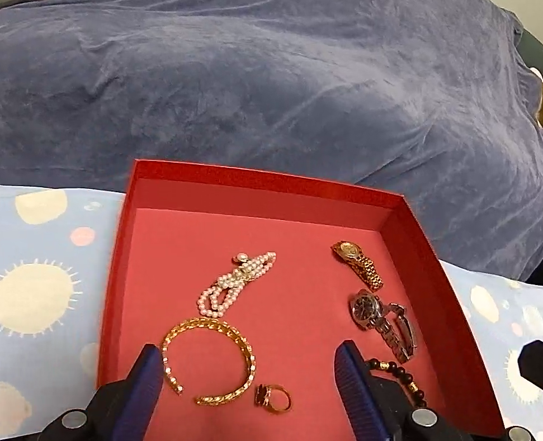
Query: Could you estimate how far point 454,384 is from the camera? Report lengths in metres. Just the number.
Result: 0.213
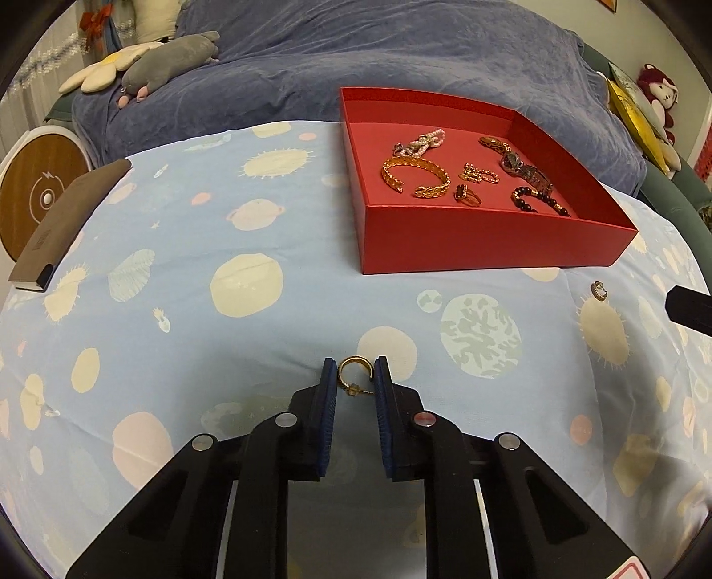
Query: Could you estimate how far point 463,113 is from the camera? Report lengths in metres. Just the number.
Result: 0.274
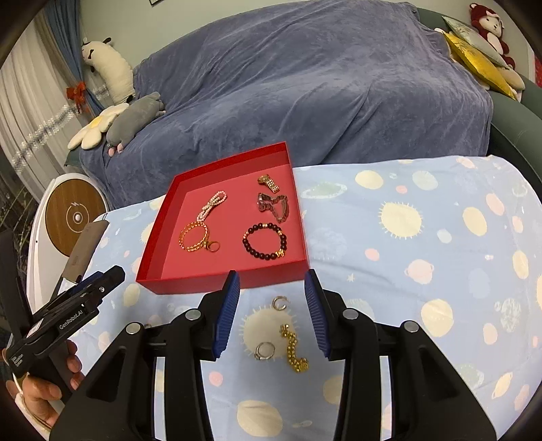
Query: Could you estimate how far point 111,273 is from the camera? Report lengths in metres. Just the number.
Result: 0.157
